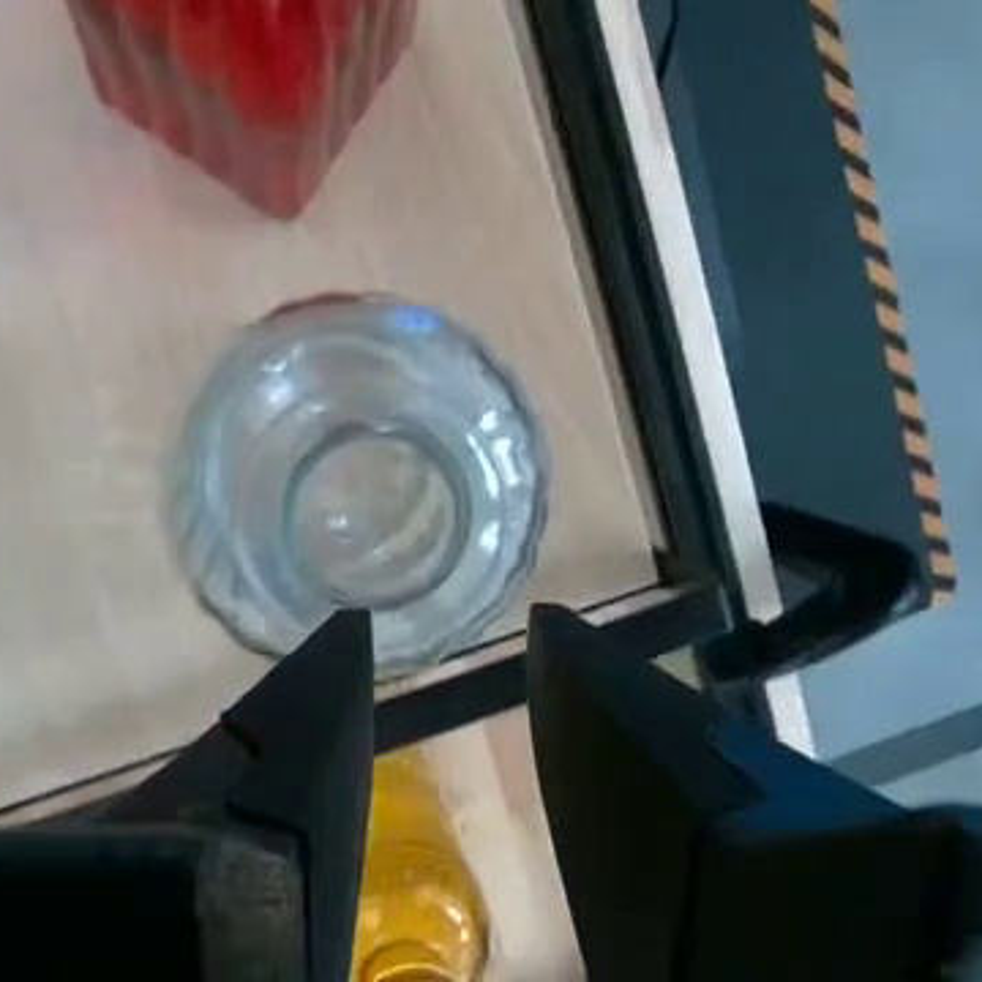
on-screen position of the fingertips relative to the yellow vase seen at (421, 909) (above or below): above
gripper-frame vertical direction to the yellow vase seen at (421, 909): down
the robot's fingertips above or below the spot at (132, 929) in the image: above
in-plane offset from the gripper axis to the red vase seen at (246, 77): 30 mm to the left, then 68 mm up
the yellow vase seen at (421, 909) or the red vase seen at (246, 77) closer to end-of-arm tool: red vase
